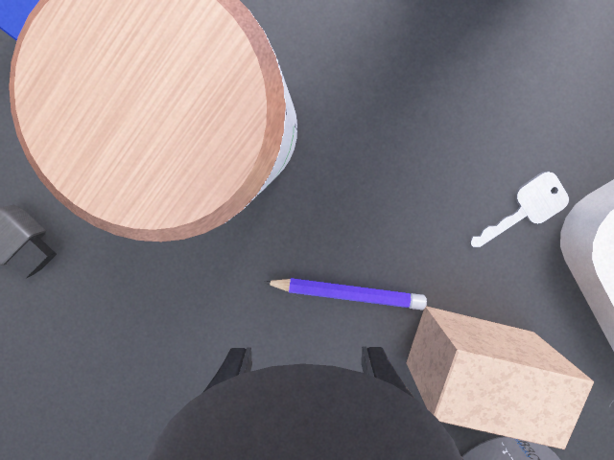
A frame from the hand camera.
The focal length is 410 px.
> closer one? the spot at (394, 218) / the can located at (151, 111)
can located at (151, 111)
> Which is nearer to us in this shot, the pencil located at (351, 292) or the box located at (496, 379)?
box
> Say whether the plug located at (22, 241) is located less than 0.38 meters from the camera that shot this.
yep
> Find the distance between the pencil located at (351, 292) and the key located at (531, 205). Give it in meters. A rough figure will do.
0.11
